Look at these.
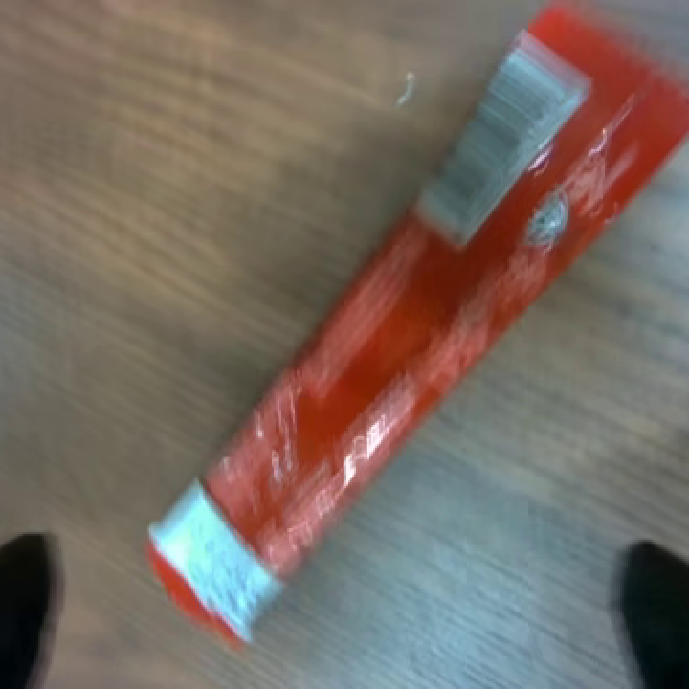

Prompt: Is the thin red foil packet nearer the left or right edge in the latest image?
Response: right

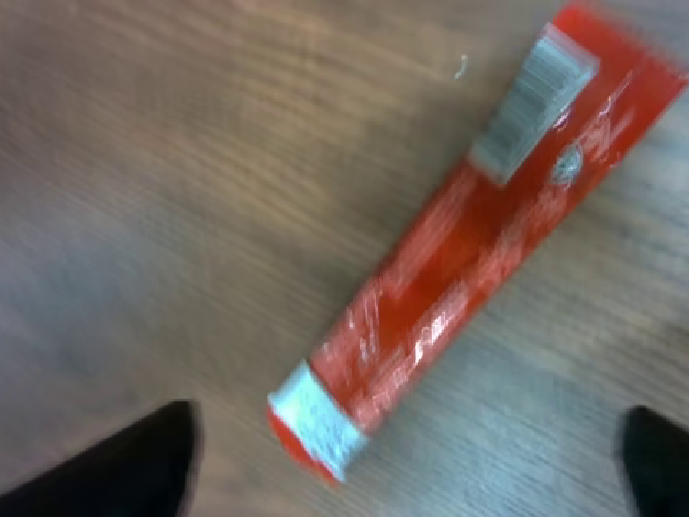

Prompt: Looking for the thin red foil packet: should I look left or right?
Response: right

